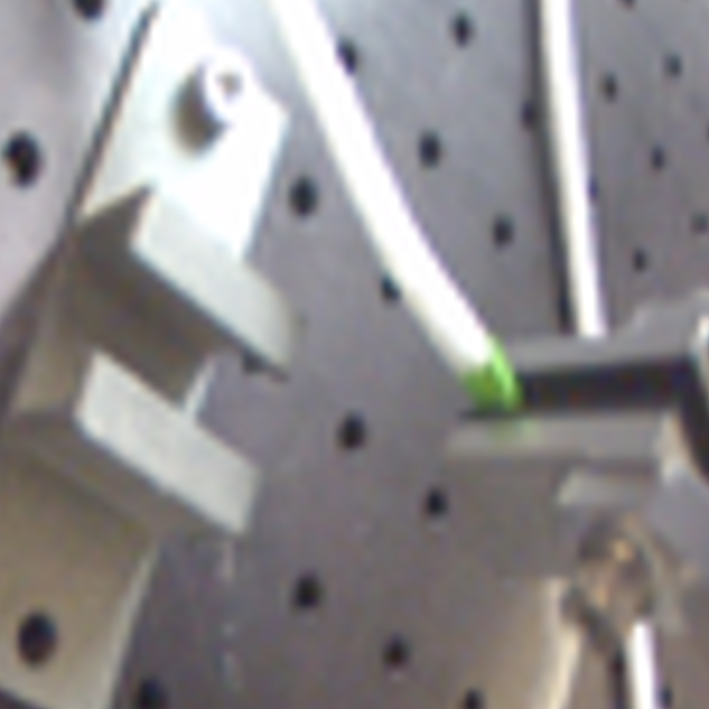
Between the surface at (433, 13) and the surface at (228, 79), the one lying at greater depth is the surface at (433, 13).
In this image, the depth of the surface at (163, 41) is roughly 0.156m.
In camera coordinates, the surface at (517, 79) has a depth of 0.220m.
